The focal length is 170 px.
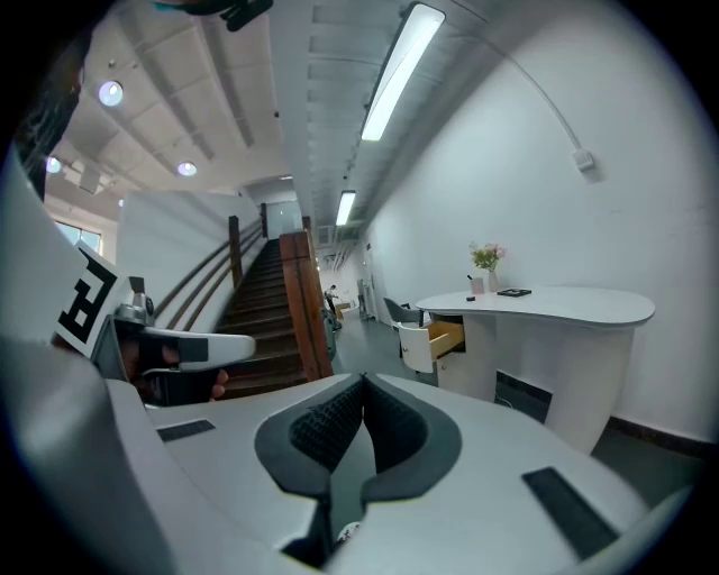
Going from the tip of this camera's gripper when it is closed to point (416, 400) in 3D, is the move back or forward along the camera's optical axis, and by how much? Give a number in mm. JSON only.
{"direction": "back", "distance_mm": 35}

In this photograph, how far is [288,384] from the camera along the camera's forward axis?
132.3 cm

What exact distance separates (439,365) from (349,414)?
3.524 ft

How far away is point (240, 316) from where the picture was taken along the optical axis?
2.16 metres

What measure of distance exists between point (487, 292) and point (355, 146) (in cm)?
217.6

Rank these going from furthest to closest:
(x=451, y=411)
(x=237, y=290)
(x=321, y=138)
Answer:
(x=237, y=290) → (x=321, y=138) → (x=451, y=411)

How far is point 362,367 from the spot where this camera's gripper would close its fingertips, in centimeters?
206.5

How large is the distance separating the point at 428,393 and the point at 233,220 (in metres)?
3.98

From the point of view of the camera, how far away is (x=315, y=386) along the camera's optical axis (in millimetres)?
87

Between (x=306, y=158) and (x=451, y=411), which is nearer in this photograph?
(x=451, y=411)

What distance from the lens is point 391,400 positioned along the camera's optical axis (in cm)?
7.9

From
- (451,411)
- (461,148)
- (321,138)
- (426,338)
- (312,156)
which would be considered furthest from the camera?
(312,156)

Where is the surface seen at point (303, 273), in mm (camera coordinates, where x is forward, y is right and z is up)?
(924, -336, 87)

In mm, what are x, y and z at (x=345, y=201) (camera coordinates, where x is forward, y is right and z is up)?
(2535, -291, 1402)

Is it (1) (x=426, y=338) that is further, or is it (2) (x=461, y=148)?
(2) (x=461, y=148)

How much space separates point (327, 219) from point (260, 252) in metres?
1.94

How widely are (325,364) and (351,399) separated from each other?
963mm

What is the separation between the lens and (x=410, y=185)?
6.062ft

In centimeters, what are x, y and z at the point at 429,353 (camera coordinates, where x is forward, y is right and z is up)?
(75.3, 31.6, -30.7)

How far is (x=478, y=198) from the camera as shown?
1.03 m

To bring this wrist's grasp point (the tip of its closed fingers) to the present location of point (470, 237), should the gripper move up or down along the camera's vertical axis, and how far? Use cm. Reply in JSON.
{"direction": "up", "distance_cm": 46.7}

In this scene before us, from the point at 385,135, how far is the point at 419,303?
2.03m

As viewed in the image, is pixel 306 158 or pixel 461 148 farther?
pixel 306 158

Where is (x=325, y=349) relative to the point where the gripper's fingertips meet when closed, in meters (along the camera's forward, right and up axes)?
(0.842, -0.217, -0.304)

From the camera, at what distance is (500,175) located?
0.80m

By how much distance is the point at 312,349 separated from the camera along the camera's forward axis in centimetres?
92.7

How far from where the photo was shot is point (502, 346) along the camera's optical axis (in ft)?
3.34
